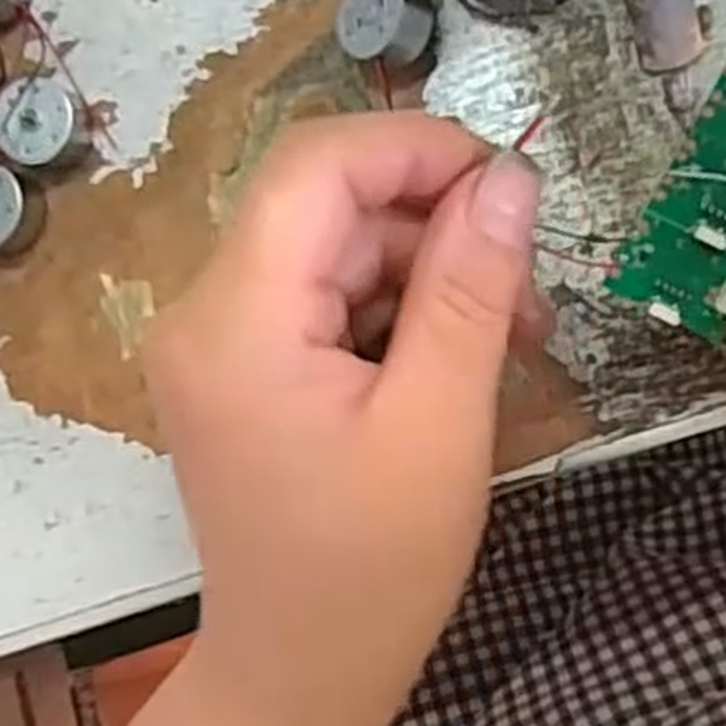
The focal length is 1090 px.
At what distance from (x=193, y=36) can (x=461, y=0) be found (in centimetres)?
7.6

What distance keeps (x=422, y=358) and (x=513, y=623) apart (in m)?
0.311

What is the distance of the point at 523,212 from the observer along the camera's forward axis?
208mm

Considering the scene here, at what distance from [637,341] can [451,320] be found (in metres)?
0.092

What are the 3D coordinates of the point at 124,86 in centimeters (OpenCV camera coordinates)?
(-6.6, -7.7, 31.3)

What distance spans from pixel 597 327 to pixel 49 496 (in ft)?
0.521

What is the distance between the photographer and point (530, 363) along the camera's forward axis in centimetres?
28.2

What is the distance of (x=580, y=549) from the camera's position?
506 mm

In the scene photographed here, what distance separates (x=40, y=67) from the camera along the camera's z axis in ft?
1.022

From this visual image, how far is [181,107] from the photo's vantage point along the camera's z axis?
0.309m

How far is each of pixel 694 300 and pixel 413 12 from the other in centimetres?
10.5

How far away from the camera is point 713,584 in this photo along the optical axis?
0.405 metres

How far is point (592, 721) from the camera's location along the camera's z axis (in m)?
0.382

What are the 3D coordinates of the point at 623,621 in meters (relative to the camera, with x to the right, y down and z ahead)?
(0.101, 0.100, 0.416)

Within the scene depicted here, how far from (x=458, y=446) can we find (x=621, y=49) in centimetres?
13.5

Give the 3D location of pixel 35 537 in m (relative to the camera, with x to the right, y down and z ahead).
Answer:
(-0.090, 0.049, 0.311)

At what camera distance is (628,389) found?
27.6 cm

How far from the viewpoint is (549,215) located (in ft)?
0.932
